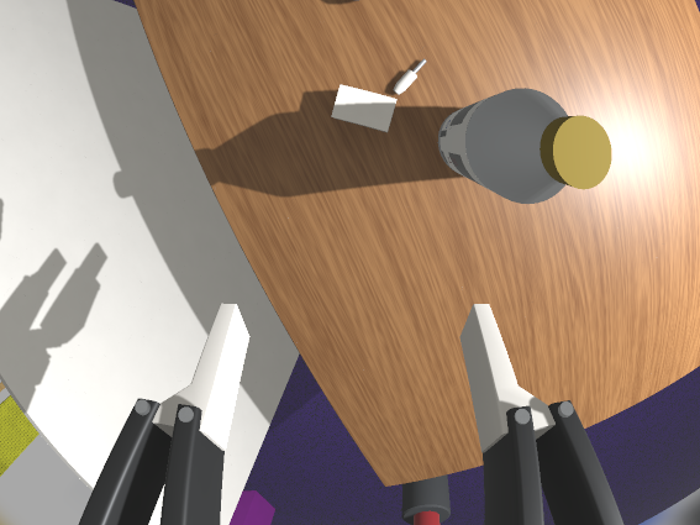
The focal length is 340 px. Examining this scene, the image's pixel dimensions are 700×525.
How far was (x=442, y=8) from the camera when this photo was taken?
253 millimetres

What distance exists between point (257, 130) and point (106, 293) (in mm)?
415

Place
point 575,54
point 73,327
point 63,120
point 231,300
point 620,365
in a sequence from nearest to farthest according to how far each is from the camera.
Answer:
1. point 575,54
2. point 620,365
3. point 73,327
4. point 63,120
5. point 231,300

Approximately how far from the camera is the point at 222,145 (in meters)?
0.324

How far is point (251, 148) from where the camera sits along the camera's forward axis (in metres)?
0.323

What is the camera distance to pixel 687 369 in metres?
0.351

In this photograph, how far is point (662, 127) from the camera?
0.252 metres

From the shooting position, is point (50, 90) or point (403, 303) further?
point (50, 90)

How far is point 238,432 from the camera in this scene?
2.209 ft

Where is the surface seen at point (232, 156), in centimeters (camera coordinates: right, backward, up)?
(-12.1, -32.7, 11.1)

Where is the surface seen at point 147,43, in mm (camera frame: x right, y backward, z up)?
(-623, -773, 684)

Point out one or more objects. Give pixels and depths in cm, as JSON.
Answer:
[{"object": "bottle", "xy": [520, 147], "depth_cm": 13.9}, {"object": "block", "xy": [363, 108], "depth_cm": 26.9}, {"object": "plug", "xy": [408, 78], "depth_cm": 27.4}]

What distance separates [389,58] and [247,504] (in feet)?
8.555

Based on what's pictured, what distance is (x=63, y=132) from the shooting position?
454 mm

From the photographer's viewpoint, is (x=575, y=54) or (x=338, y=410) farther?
(x=338, y=410)

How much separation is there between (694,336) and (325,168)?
603 mm

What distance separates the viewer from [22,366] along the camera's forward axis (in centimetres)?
29.2

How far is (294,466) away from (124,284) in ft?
5.875
